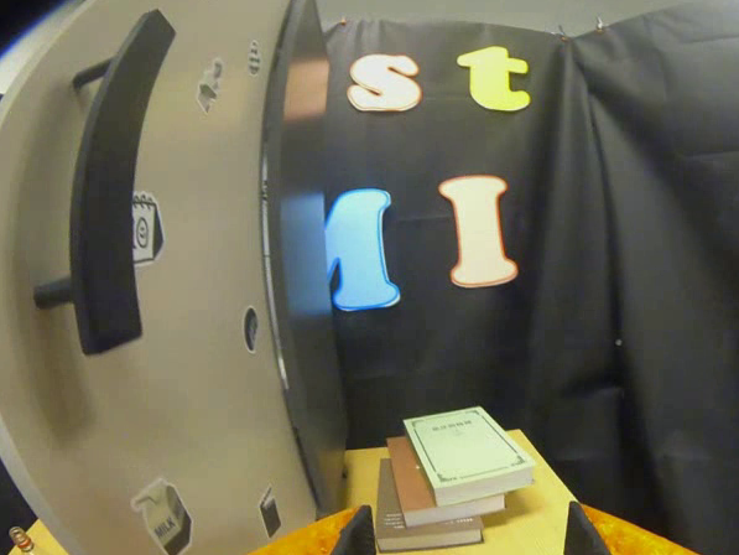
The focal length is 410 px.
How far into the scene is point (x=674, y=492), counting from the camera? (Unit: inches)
20.4 in.
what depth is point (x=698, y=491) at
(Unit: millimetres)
472 mm.
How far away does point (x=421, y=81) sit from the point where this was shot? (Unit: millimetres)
914 mm.
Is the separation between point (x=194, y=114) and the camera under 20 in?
Yes.
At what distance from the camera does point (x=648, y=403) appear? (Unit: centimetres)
64.8 cm.
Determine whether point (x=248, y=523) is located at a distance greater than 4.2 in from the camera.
Yes.
